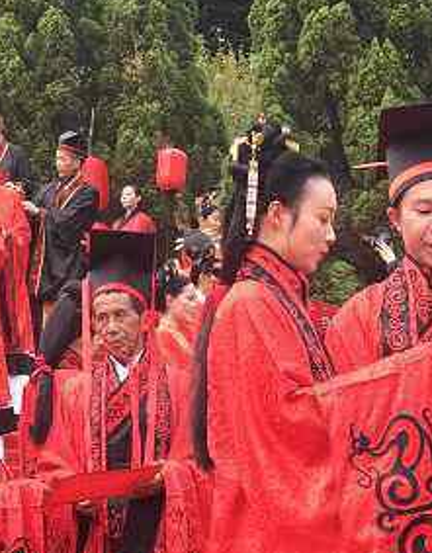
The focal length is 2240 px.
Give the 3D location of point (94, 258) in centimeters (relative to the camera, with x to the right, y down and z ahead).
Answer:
(-46, -7, 861)

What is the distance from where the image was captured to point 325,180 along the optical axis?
5561 mm

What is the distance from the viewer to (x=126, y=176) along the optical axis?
21.9 m

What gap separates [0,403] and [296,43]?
7359 millimetres

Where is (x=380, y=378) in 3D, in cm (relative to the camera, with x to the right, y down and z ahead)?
(38, 24, 518)

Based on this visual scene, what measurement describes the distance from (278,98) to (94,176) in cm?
582

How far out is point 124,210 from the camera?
16555 mm

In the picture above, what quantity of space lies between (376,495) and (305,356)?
0.44 m

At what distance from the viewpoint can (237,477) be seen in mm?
5277

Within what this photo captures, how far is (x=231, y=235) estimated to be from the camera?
5576 millimetres

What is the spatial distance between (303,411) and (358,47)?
14891 mm

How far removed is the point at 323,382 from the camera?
538cm

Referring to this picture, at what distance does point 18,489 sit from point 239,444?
2.54m

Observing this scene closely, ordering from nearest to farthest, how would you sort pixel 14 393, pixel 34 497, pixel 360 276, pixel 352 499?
pixel 352 499, pixel 34 497, pixel 14 393, pixel 360 276

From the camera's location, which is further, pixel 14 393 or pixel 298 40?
pixel 298 40

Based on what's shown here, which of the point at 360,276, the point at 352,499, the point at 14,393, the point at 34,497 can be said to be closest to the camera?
the point at 352,499

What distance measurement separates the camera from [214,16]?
88.5ft

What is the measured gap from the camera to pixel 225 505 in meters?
5.29

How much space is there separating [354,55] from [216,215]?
7.10 m

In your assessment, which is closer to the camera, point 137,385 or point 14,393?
point 137,385

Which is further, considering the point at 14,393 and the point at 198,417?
the point at 14,393

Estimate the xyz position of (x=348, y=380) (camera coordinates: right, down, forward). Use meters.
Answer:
(0.31, 0.24, 5.22)

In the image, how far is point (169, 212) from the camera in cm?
2115
